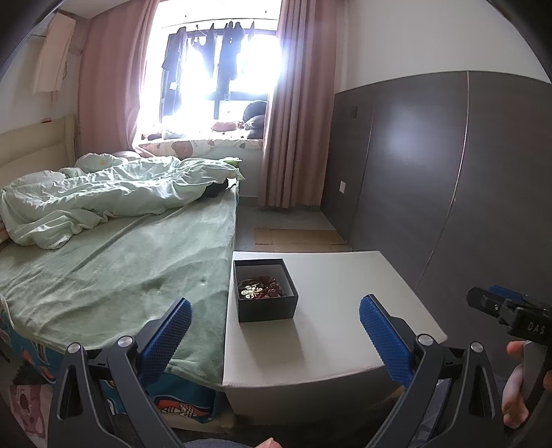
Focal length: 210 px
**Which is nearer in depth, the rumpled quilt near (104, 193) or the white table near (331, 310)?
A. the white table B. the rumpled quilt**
A

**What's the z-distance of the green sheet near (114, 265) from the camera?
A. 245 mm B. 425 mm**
B

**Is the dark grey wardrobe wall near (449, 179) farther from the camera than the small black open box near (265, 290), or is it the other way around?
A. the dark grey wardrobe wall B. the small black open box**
A

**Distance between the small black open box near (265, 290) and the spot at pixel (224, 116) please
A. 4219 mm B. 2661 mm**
B

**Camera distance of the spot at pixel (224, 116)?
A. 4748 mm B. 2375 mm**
B

